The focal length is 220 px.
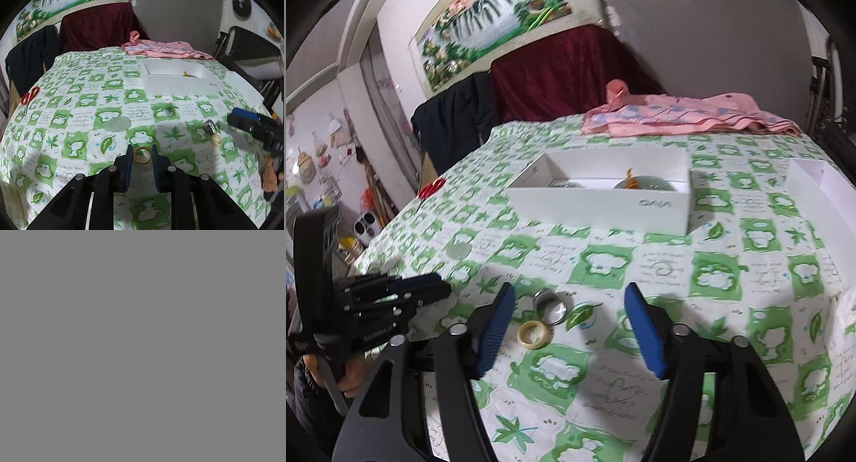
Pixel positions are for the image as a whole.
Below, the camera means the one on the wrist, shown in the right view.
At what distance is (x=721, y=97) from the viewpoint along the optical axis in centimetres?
47.0

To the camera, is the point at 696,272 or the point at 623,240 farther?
the point at 623,240

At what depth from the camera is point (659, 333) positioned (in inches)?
2.83

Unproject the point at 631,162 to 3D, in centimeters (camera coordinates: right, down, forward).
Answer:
(7.4, -8.3, 24.1)

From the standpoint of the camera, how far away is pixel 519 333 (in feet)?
0.472

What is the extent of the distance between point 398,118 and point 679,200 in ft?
9.218

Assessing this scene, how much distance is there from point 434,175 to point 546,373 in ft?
3.856

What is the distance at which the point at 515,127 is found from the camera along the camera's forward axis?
0.650 meters

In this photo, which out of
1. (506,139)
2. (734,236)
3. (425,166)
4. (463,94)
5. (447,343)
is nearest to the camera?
(447,343)

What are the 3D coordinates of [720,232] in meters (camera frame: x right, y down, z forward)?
(0.134, 0.000, 0.161)

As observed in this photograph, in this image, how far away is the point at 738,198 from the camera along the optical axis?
0.183 meters

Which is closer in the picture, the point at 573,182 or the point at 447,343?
the point at 447,343

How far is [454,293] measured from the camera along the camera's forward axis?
7.54 inches

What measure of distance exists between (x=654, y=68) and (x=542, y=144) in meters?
0.513

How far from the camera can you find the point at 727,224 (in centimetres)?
16.5

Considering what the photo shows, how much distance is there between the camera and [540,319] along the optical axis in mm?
152

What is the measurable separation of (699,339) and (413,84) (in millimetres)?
1790

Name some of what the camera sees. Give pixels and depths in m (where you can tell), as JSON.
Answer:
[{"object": "white box lid", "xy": [820, 198]}, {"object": "cream ring", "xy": [534, 334]}, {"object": "white jewelry box", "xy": [600, 198], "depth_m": 0.186}, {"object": "silver ring", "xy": [551, 307]}, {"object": "pink cloth", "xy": [678, 116], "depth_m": 0.364}]
